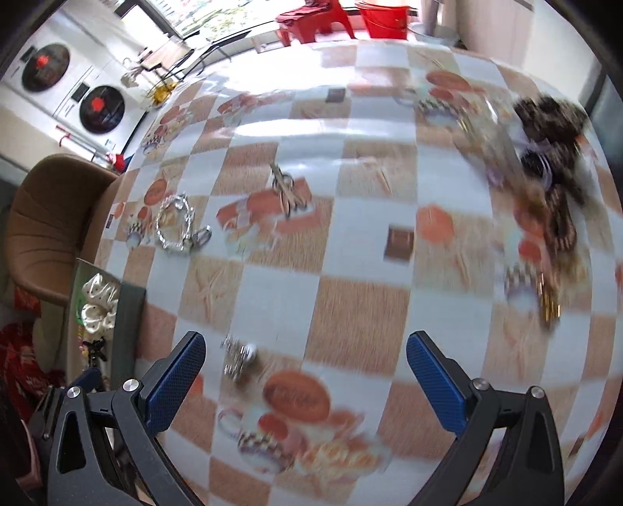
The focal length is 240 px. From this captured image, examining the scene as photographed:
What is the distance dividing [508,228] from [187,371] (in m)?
0.228

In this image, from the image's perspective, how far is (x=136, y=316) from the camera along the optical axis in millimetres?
221

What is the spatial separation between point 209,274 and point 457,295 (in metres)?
0.204

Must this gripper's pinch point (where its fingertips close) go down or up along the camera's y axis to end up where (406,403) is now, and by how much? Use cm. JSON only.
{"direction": "down", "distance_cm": 5.9}

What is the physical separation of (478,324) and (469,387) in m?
0.097

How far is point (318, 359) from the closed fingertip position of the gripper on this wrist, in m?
0.045

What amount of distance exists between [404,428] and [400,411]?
15mm

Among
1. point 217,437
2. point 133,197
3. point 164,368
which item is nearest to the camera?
point 164,368

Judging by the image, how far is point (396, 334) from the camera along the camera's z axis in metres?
0.150

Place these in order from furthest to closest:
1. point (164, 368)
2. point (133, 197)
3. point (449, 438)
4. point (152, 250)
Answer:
point (133, 197)
point (152, 250)
point (449, 438)
point (164, 368)

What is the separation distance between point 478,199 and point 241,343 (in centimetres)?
22.4

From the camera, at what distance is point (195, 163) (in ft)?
0.828

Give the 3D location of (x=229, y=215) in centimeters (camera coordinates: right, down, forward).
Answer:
(-7.2, -4.7, 21.5)

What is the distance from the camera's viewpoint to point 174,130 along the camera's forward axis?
29.4 centimetres

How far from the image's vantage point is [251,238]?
201 mm

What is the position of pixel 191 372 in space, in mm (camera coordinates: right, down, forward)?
(-49, 46, 89)

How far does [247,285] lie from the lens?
0.192m

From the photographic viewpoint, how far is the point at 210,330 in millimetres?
193

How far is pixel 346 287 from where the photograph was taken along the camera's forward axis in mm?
168

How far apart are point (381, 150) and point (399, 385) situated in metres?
0.188

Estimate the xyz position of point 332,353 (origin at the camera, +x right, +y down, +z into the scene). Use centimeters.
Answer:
(1.9, 6.1, 16.0)

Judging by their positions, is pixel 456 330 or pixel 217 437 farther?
pixel 217 437

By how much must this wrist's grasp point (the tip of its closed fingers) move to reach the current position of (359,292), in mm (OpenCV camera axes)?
(37, -18, 35)

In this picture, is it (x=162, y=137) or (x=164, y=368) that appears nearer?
(x=164, y=368)

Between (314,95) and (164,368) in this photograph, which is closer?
(164,368)

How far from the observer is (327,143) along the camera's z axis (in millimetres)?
200

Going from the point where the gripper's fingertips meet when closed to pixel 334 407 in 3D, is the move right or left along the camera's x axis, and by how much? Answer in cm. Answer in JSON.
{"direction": "right", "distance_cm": 2.0}
